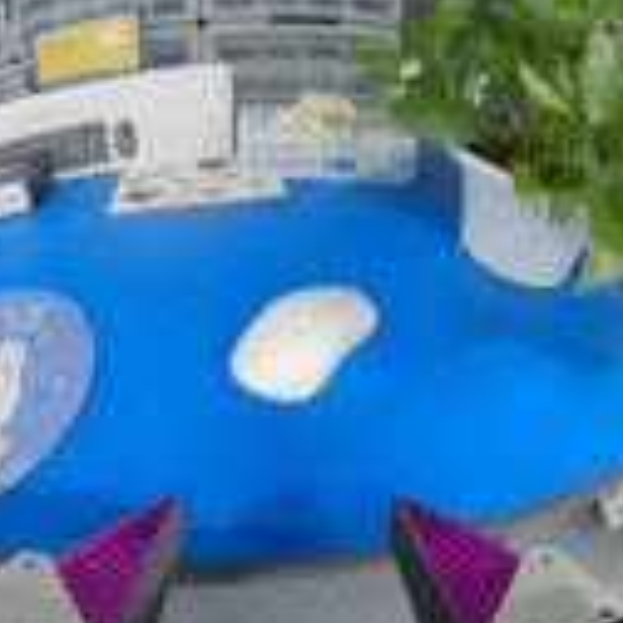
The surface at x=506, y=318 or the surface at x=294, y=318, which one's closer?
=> surface at x=294, y=318
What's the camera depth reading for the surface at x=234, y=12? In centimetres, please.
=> 47.9
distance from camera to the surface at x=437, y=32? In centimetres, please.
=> 33.6
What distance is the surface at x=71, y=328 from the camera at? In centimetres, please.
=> 30.1
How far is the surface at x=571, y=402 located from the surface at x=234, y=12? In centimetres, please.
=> 59.4
